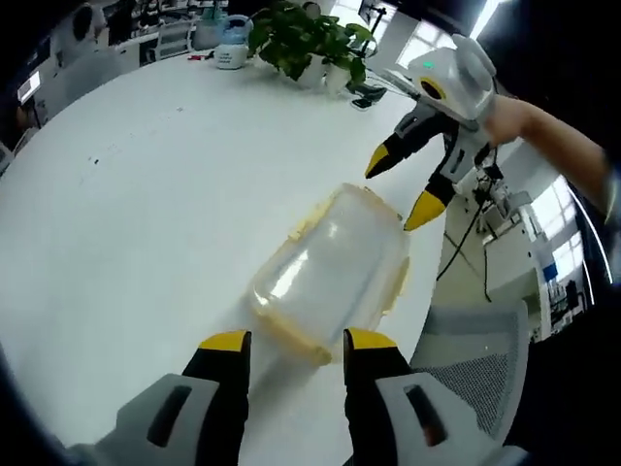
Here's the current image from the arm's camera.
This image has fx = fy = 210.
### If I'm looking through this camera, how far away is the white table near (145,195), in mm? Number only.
213

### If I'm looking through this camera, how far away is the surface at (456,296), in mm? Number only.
1389

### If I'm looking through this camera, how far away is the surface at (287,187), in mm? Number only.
293

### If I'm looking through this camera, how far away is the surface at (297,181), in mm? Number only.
307

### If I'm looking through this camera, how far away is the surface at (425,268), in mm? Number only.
311

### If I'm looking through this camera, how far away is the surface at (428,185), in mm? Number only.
171

